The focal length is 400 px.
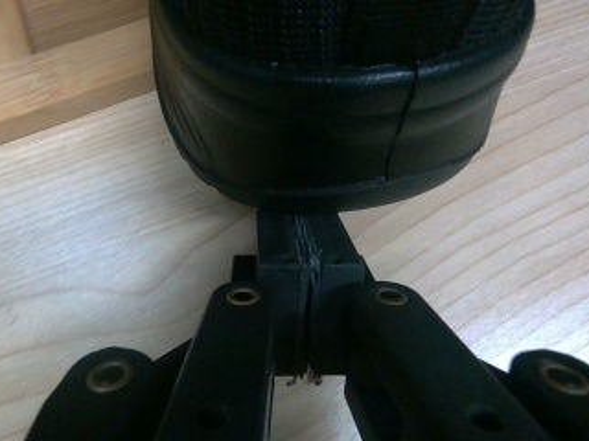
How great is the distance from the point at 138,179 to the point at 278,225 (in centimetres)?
5.5

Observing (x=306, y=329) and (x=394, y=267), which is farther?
(x=394, y=267)

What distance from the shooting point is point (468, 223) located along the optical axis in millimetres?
125

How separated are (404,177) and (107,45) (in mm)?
101

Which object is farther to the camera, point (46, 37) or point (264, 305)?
point (46, 37)

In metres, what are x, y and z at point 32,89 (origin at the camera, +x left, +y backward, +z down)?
(0.080, -0.114, -0.040)

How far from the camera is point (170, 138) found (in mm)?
124

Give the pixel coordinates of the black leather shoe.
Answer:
(341, 90)

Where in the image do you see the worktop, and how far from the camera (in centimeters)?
(2, 239), 10.9 centimeters

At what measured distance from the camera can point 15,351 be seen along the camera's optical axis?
10.0 cm

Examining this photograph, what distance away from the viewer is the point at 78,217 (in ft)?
0.372

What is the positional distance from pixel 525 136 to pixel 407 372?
0.362 feet

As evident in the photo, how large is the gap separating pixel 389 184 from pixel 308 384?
0.059m

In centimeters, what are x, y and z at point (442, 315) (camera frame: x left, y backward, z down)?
(-4.1, -11.5, 2.6)

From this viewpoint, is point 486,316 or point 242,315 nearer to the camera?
point 242,315

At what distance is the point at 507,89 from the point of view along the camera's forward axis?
142mm

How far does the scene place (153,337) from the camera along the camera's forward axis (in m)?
0.105

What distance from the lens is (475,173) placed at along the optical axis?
131 millimetres

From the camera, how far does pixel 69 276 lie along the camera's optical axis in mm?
108
